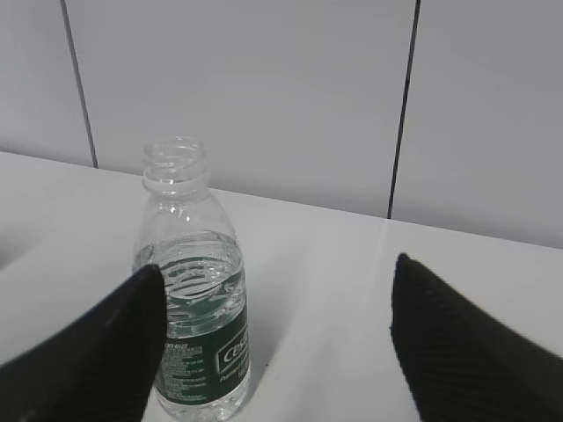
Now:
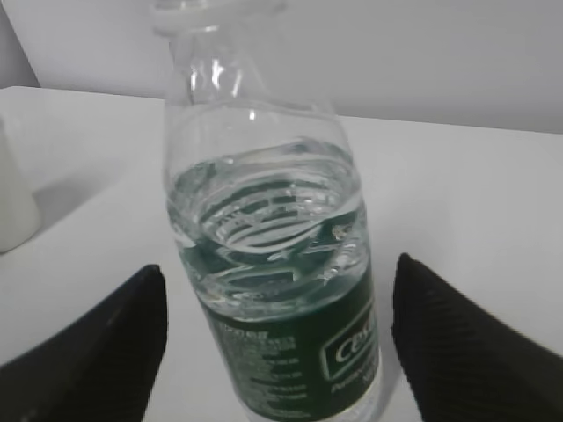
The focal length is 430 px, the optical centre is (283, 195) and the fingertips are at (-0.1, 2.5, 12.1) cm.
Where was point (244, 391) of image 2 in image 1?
[166, 385]
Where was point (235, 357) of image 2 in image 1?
[164, 362]
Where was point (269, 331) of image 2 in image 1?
[188, 343]
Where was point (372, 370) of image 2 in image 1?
[244, 369]
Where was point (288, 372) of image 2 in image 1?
[196, 369]
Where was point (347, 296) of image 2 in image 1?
[231, 323]
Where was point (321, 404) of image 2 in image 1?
[213, 390]
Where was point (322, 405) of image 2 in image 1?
[213, 391]
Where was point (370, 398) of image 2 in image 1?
[243, 387]
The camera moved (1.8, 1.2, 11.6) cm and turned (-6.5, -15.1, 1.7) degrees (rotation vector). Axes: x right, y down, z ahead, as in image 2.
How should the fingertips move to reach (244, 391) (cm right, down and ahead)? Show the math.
In image 1: (166, 385)
Lens distortion: small
Corrected for the turn = (166, 385) rotated by (6.5, 15.1, -1.7) degrees = (289, 325)
Disparity in y = 325 − 391 = -66 px
Pixels from centre = 325 − 195 = 130 px
Depth = (focal length × move down − pixels from centre × move ahead) / disparity = (430 × 1.2 − 130 × 11.6) / (-66) = (516 − 1508) / (-66) = -992 / (-66) = 15.0 cm
Right of the camera = (x − centre x) × depth / focal length = (244 − 283) × 15.0 / 430 = -1.4 cm
Down from the camera = (y − centre y) × depth / focal length = (391 − 195) × 15.0 / 430 = 6.8 cm
From the fingertips = (right, down, depth) − fingertips = (-1.4, 6.8, 15.0) − (-0.1, 2.5, 12.1) = (-1.3, 4.3, 2.9) cm
Between the fingers? no
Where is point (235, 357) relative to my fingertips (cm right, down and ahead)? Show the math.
In image 1: (164, 362)
Lens distortion: small
Corrected for the turn = (164, 362) rotated by (6.5, 15.1, -1.7) degrees = (286, 305)
Disparity in y = 305 − 357 = -52 px
Pixels from centre = 305 − 195 = 110 px
Depth = (focal length × move down − pixels from centre × move ahead) / disparity = (430 × 1.2 − 110 × 11.6) / (-52) = (516 − 1276) / (-52) = -760 / (-52) = 14.6 cm
Right of the camera = (x − centre x) × depth / focal length = (235 − 283) × 14.6 / 430 = -1.6 cm
Down from the camera = (y − centre y) × depth / focal length = (357 − 195) × 14.6 / 430 = 5.5 cm
From the fingertips = (right, down, depth) − fingertips = (-1.6, 5.5, 14.6) − (-0.1, 2.5, 12.1) = (-1.5, 3.0, 2.5) cm
Between the fingers? no
